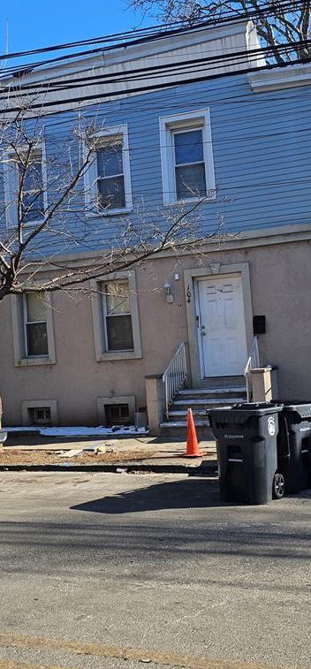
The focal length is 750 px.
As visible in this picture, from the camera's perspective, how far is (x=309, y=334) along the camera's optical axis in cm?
1422

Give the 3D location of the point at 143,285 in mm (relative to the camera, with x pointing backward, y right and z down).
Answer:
(-15721, -251, -1041)

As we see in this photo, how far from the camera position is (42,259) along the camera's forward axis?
1654 centimetres

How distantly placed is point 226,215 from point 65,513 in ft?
27.4

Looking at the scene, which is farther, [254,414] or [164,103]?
[164,103]

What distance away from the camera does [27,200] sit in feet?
54.4

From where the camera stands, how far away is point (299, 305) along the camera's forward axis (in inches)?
563

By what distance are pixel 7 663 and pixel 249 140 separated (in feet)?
40.6

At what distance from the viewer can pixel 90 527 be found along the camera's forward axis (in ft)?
24.7

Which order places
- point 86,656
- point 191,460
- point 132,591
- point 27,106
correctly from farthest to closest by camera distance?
1. point 27,106
2. point 191,460
3. point 132,591
4. point 86,656

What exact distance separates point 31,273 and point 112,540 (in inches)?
418

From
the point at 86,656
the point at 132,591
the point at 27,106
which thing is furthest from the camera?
the point at 27,106

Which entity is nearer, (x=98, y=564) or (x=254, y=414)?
(x=98, y=564)

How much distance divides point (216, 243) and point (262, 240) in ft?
3.09

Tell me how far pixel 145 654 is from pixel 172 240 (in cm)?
1113

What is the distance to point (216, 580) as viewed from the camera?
5561 millimetres

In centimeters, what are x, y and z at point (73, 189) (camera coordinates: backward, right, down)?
(-1558, -171, -303)

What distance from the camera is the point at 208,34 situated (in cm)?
1525

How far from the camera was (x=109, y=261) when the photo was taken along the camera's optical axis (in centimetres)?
1515

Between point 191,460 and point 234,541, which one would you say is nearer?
point 234,541

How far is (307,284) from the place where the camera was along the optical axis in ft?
46.7

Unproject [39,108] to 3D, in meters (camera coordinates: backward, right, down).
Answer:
(-15.67, -2.45, -4.76)

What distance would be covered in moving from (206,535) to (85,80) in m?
11.4
